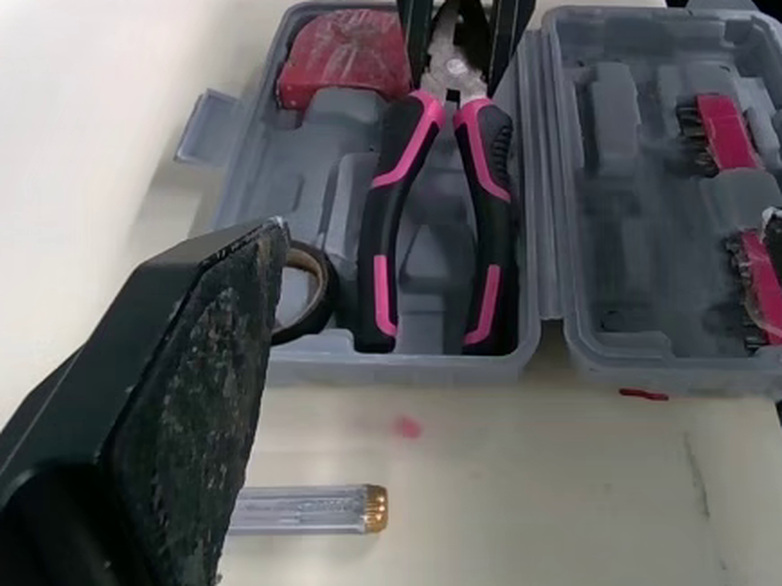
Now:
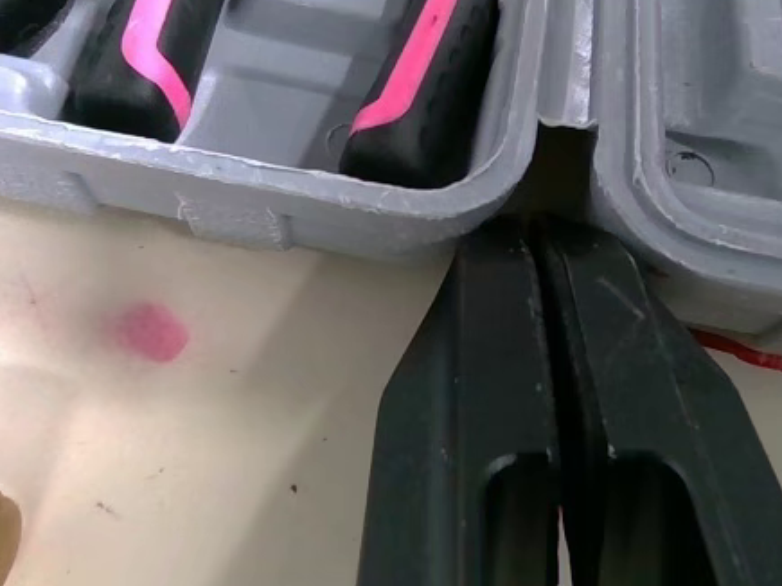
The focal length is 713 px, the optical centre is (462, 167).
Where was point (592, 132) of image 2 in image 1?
[561, 319]
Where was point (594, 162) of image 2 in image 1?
[564, 331]
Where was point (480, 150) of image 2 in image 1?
[520, 336]
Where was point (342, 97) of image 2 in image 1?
[456, 315]
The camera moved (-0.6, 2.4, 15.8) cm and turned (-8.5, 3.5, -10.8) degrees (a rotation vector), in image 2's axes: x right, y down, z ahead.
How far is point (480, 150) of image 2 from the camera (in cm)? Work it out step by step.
In image 1: (520, 336)
Lens distortion: small
Without the rotation = (520, 336) rotated by (8.5, -3.5, 10.8) degrees = (454, 231)
Shift in y = 231 - 150 = 81 px
Pixels from centre = 231 - 167 = 64 px
Depth = (focal length * move down - pixels from centre * move ahead) / shift = (713 * 2.4 - 64 * 15.8) / 81 = (1711.2 - 1011.2) / 81 = 700 / 81 = 8.6 cm
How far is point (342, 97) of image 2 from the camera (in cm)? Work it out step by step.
In image 1: (456, 315)
Lens distortion: small
Without the rotation = (456, 315) rotated by (8.5, -3.5, 10.8) degrees = (396, 200)
Shift in y = 200 - 97 = 103 px
Pixels from centre = 200 - 167 = 33 px
Depth = (focal length * move down - pixels from centre * move ahead) / shift = (713 * 2.4 - 33 * 15.8) / 103 = (1711.2 - 521.4) / 103 = 1189.8 / 103 = 11.6 cm
